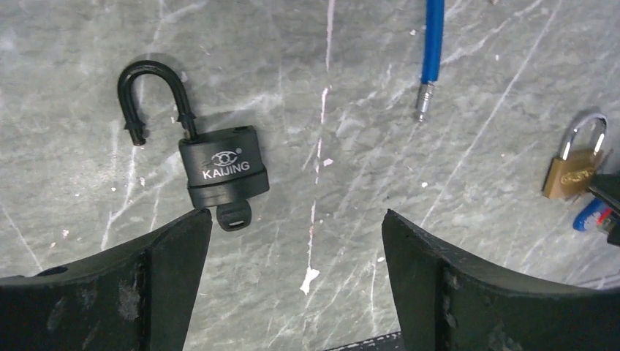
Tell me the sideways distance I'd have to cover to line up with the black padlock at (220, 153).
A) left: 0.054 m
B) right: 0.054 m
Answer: A)
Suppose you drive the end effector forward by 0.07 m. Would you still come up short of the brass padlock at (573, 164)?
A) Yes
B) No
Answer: A)
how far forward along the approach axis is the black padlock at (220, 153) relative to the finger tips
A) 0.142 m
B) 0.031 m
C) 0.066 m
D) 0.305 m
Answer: C)
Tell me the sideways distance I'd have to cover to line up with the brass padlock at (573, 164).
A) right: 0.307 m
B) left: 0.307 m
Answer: A)
